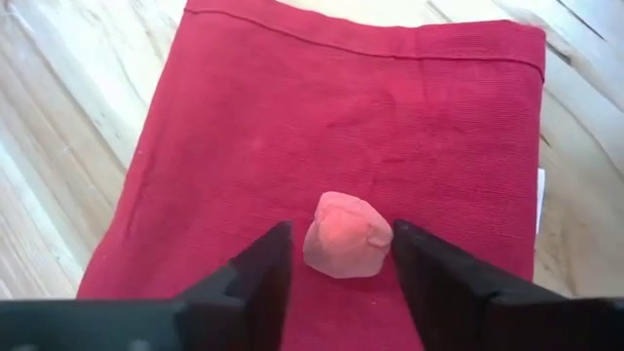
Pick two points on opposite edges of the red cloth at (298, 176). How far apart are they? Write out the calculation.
True size ≈ 14.3 cm
Edges: (132, 162), (537, 198)
Apparent size = √((537 - 132)² + (198 - 162)²) = 407 px
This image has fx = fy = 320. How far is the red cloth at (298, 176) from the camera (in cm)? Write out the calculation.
Distance from the camera = focal length · true size / apparent size = 320 · 14.3 / 407 = 11.2 cm
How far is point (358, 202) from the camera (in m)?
0.109
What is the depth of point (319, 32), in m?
0.131
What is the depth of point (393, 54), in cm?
12.8
